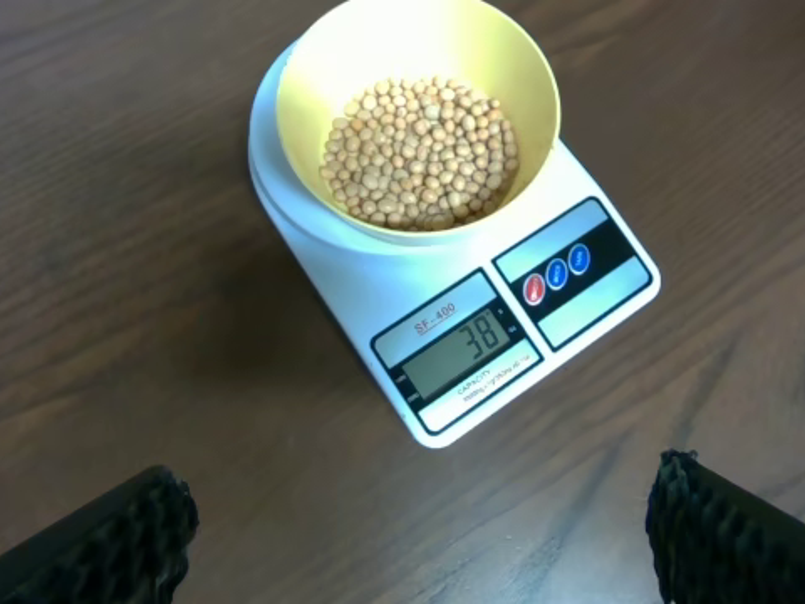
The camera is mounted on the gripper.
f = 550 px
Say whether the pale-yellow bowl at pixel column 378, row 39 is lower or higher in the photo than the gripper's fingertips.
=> higher
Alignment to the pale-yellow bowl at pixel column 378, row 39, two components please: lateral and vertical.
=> 2.1 centimetres left / 7.1 centimetres up
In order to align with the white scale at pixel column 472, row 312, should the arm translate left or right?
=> right
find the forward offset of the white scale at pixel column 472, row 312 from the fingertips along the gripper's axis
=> 17.0 centimetres
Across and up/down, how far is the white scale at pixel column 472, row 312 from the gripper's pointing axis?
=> 2.5 centimetres right / 5.1 centimetres down
